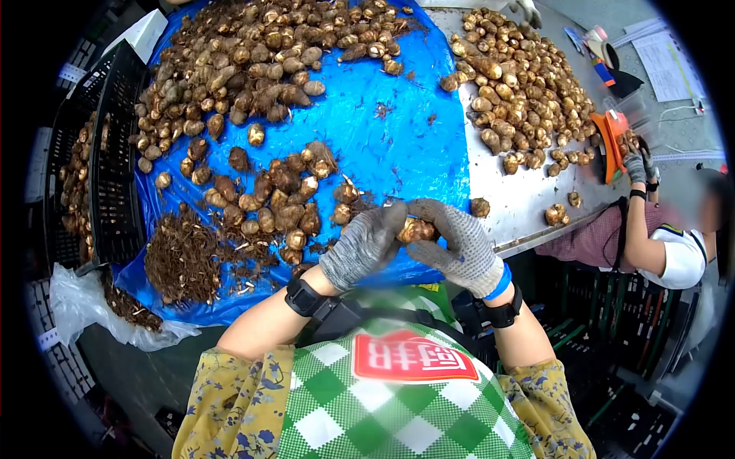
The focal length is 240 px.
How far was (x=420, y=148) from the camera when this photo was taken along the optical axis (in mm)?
473

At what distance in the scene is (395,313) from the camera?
31.5 cm

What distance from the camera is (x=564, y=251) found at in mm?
660

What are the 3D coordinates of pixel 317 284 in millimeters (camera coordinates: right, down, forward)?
(-65, 58, 250)

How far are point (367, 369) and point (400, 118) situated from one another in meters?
0.464

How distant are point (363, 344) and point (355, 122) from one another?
0.414 meters

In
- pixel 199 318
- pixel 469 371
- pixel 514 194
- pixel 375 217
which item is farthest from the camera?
pixel 514 194

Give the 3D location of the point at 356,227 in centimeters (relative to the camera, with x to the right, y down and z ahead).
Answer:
(-2.2, -0.6, 25.8)

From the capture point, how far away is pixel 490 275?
0.810 ft

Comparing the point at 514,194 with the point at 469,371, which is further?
the point at 514,194

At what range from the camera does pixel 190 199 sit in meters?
0.398

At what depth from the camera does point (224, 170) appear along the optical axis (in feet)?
1.353

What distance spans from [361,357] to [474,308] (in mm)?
171

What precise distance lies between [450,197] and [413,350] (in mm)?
352

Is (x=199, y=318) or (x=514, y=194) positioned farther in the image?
(x=514, y=194)

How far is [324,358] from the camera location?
0.203 metres

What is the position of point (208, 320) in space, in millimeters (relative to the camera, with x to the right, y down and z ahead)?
(-375, 197, 400)

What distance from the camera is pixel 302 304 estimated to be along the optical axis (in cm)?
24.7

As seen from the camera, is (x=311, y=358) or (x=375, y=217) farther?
(x=375, y=217)

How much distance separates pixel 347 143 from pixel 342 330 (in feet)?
1.166

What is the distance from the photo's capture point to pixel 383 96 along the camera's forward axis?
451 millimetres

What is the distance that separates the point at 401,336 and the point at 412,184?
12.60 inches

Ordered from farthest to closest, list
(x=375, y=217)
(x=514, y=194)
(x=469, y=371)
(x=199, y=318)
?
(x=514, y=194)
(x=199, y=318)
(x=375, y=217)
(x=469, y=371)
